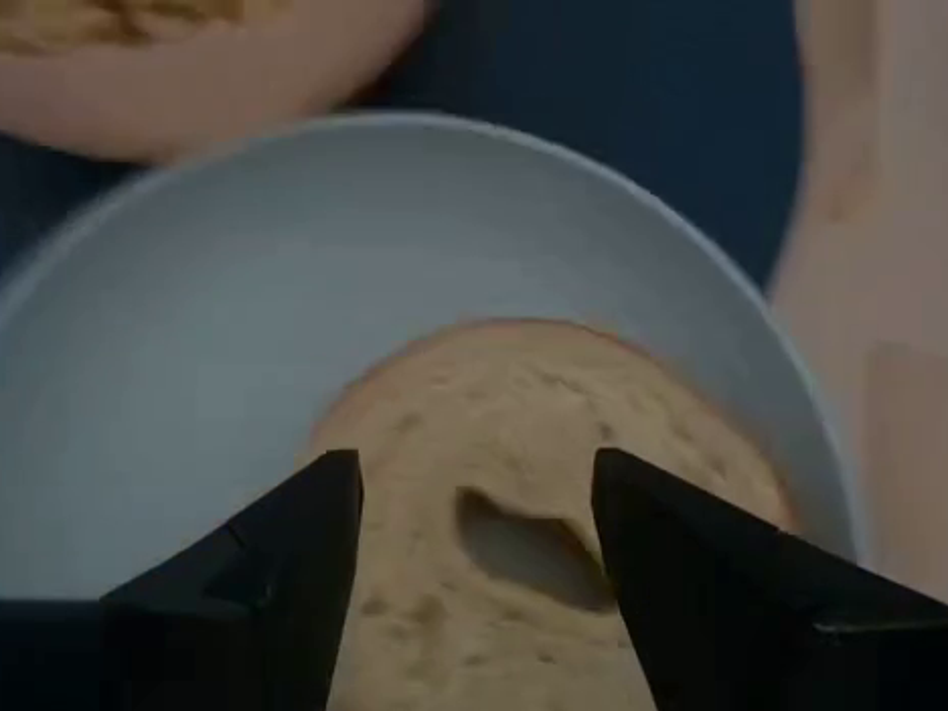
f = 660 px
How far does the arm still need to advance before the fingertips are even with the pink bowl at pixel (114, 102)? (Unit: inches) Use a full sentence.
Depth-wise, along the approach, the pink bowl lies in front of the fingers by 2.0 inches.
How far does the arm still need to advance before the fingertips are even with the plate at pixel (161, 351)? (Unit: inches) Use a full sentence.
Depth-wise, along the approach, the plate lies in front of the fingers by 1.9 inches.
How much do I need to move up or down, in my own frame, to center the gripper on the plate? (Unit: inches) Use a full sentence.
According to the wrist camera, the plate sits relative to the claw's center line at 0.3 inches up.
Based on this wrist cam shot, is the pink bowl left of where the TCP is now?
yes
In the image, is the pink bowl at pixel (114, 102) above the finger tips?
Yes.
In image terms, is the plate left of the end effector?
yes
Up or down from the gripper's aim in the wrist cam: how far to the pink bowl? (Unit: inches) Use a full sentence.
According to the wrist camera, the pink bowl sits relative to the claw's center line at 2.4 inches up.
